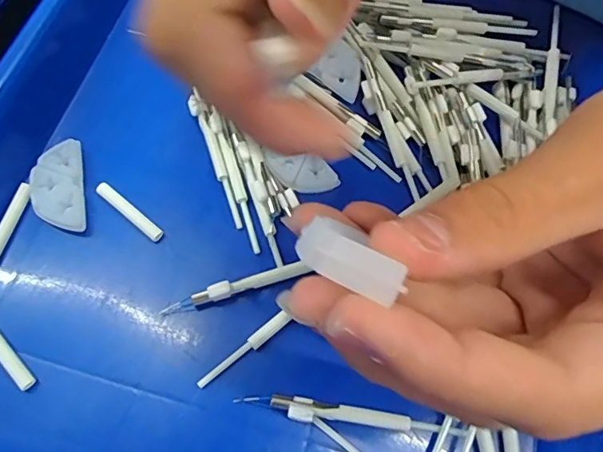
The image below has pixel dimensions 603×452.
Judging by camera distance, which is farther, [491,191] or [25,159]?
[25,159]

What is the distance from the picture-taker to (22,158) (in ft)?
0.648

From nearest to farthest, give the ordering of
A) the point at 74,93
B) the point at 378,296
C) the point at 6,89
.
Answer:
the point at 378,296
the point at 6,89
the point at 74,93

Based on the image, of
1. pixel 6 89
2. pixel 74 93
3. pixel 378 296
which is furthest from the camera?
pixel 74 93

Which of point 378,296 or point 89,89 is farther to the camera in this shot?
point 89,89

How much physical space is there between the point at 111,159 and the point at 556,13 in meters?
0.206

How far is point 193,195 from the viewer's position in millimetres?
200

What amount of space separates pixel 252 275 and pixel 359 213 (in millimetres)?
60

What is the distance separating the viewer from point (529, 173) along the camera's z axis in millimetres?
112

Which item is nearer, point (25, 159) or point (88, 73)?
point (25, 159)

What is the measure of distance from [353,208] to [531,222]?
0.050 meters

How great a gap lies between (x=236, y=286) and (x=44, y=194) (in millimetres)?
85

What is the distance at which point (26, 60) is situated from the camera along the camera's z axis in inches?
7.61

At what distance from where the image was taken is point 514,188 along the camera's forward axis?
0.362ft

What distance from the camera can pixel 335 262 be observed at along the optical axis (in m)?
0.102

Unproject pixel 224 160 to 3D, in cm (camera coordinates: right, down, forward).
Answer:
(-3.3, -2.7, 20.4)

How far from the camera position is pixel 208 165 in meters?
0.205

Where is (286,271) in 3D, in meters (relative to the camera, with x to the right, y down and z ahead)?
(-0.006, 0.017, 0.189)

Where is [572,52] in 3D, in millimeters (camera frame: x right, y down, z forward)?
(120, -77, 225)

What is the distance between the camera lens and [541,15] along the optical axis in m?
0.227

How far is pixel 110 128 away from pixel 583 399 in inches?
7.61

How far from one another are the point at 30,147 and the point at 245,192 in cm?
9.2

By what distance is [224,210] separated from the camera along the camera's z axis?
0.199m
